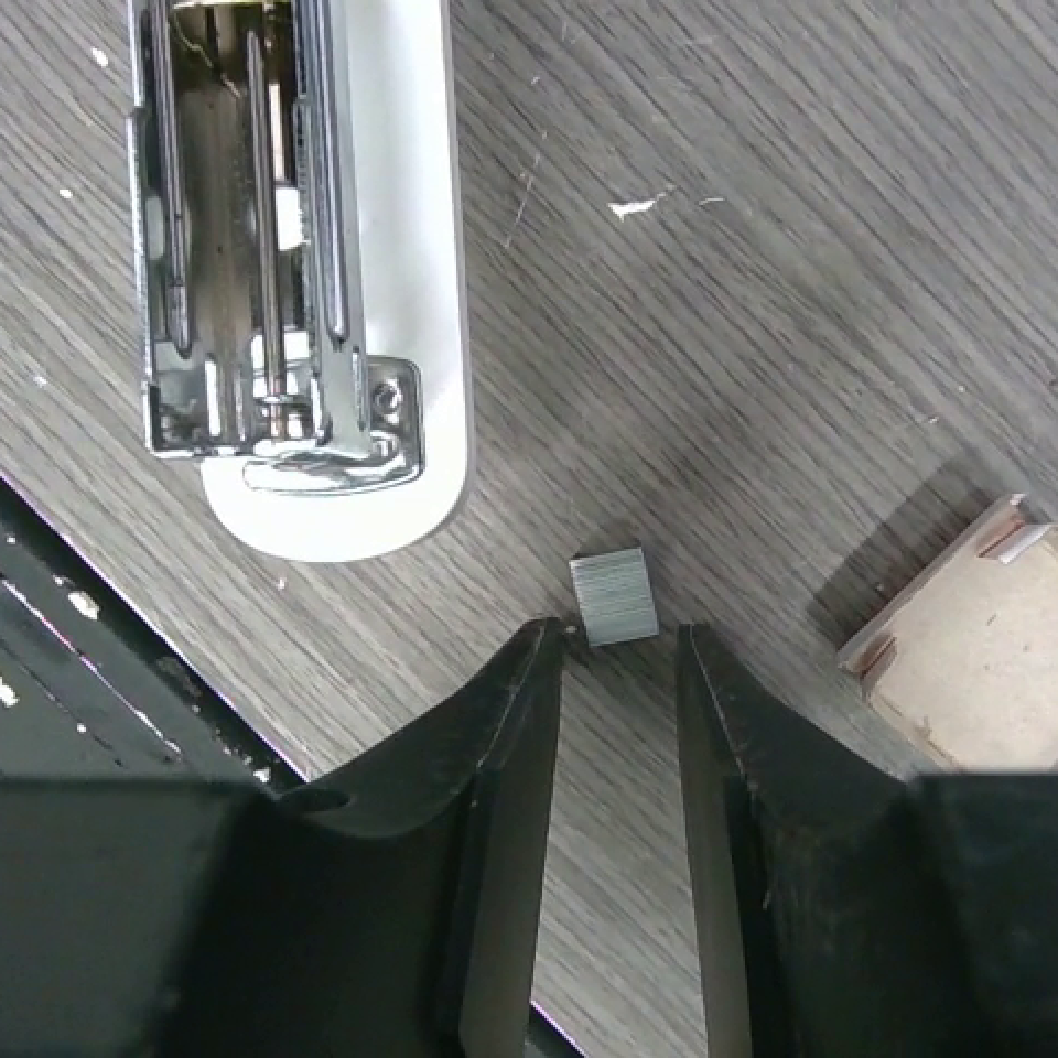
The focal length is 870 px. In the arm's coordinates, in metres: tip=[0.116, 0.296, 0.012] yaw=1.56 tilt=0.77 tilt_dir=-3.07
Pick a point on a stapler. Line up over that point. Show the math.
Stapler: pixel (292, 126)
Going straight down, the gripper lands at: (616, 642)
Gap right in the picture ≈ -0.025 m
Gap up in the picture ≈ 0.065 m
Picture right, in the arm's axes = (cos(yaw), sin(yaw)) = (cos(1.56), sin(1.56)) = (0.011, 1.000)
Picture up, in the arm's axes = (-sin(yaw), cos(yaw)) = (-1.000, 0.011)
Move = gap right × picture right + gap up × picture up = -0.025 × (0.011, 1.000) + 0.065 × (-1.000, 0.011) = (-0.065, -0.024) m
Target = tip + move = (0.116, 0.296) + (-0.065, -0.024) = (0.051, 0.272) m
Distance to move = √((-0.065)² + (-0.024)²) = 0.069 m
Lined up already (within 0.02 m)? 0.069 ≥ 0.02, so no
